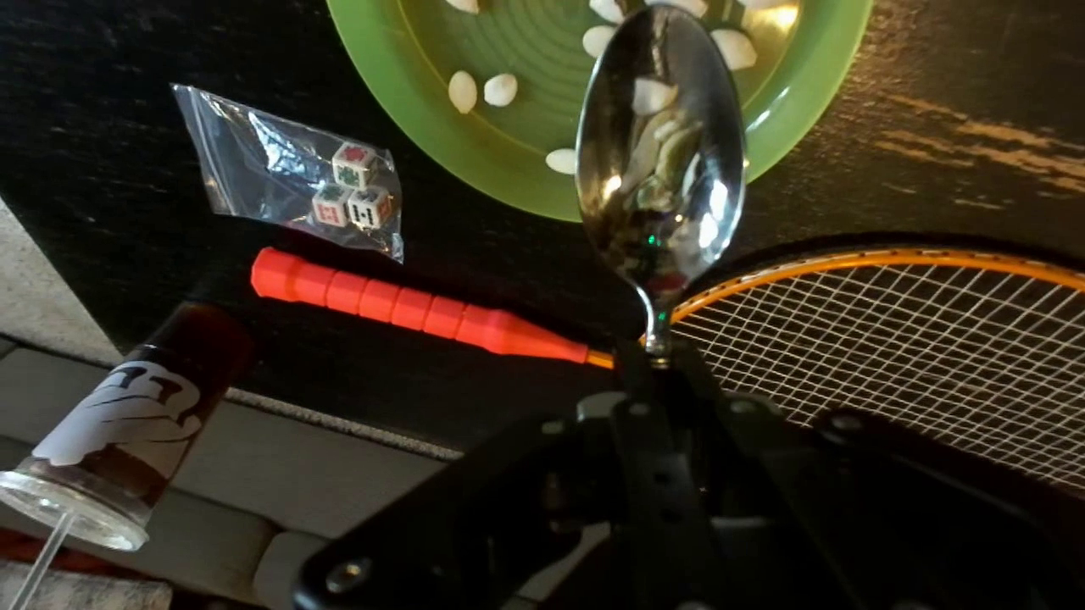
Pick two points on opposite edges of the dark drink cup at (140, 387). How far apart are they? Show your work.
True size: about 15.0 cm
Opposite edges: (68, 515), (188, 304)
Size in the image = sqrt((188 - 68)^2 + (515 - 304)^2) = 243 px
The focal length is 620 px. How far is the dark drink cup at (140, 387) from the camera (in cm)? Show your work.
Depth = focal length * true size / size in the image = 620 * 15.0 / 243 = 38.3 cm
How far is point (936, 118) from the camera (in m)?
0.227
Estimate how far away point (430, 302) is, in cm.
35.9
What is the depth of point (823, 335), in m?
0.304
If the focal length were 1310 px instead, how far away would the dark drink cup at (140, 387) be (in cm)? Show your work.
Depth = focal length * true size / size in the image = 1310 * 15.0 / 243 = 80.9 cm
